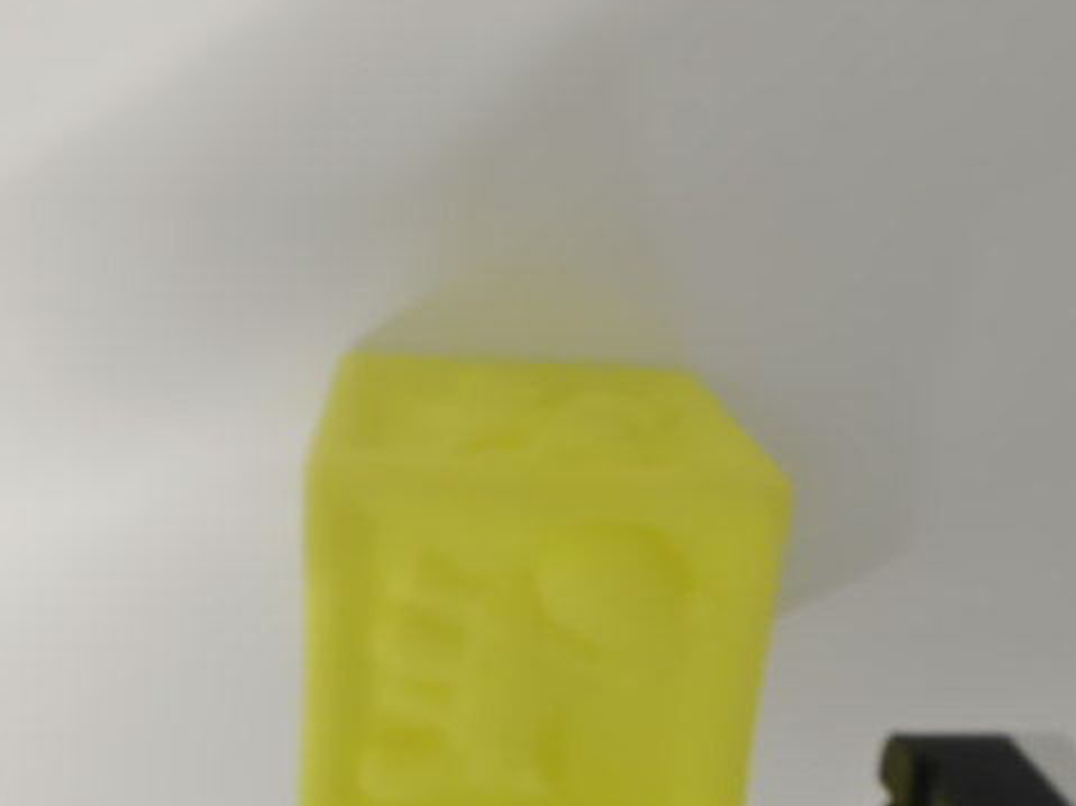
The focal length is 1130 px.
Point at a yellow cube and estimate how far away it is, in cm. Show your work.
Position in the image: (544, 542)
Edges: (307, 613), (764, 632)
Size in the image = √((764 - 307)² + (632 - 613)²) = 457 px
Real size ≈ 5.1 cm
Distance = focal length × real size / size in the image = 1130 × 5.1 / 457 = 12.6 cm
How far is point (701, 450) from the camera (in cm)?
13.6
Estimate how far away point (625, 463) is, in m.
0.130
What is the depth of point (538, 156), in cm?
16.5
